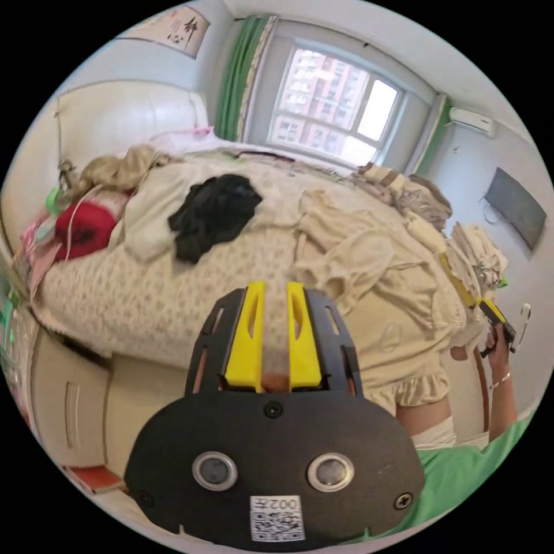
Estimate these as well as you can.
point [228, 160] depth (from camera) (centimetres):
74
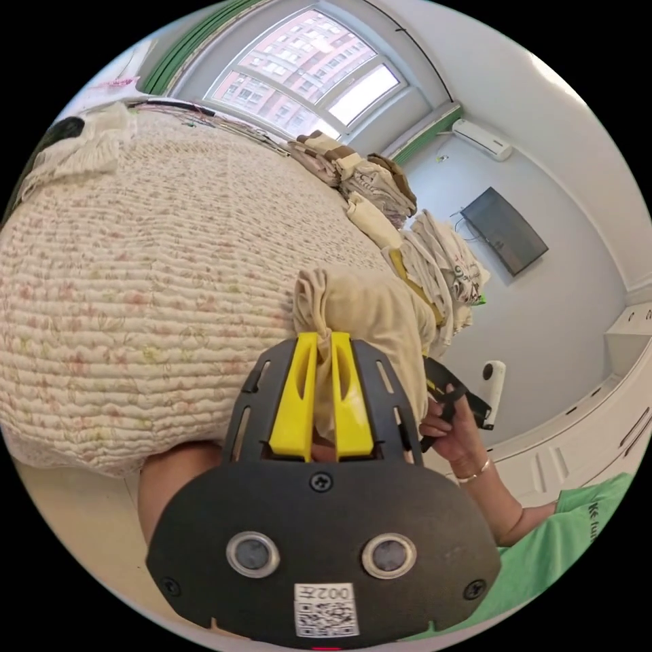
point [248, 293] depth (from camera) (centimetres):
15
